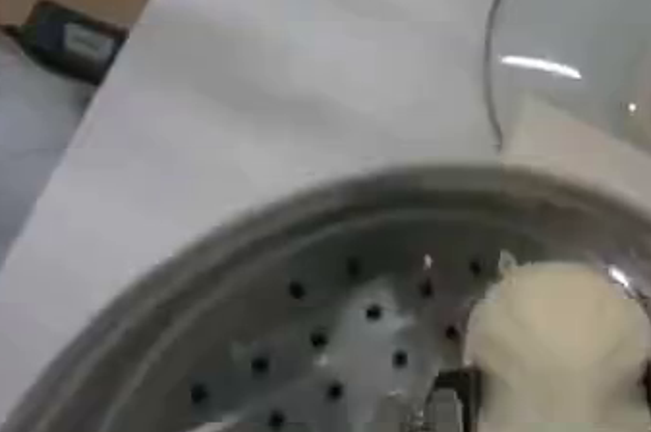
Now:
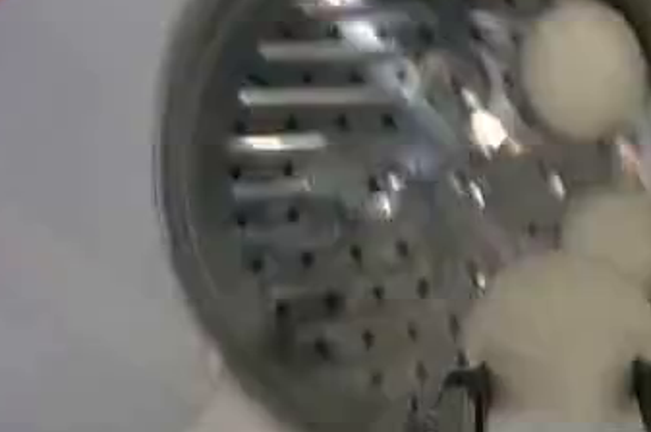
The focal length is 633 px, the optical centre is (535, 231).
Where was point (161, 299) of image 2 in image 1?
out of view
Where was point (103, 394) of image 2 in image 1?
out of view
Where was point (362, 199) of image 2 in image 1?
out of view
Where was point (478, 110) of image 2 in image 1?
out of view
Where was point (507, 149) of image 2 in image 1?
out of view
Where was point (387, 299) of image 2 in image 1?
out of view
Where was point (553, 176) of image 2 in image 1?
out of view
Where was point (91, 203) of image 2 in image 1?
out of view
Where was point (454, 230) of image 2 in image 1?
out of view
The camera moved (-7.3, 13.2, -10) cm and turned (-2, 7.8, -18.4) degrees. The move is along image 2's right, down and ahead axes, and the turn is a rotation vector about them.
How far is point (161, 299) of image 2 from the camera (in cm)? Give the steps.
Match in image 1: out of view, so can't triangulate
Depth by eye ≈ 42.1 cm
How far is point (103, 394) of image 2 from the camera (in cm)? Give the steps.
Match in image 1: out of view, so can't triangulate
Depth by eye ≈ 40.7 cm
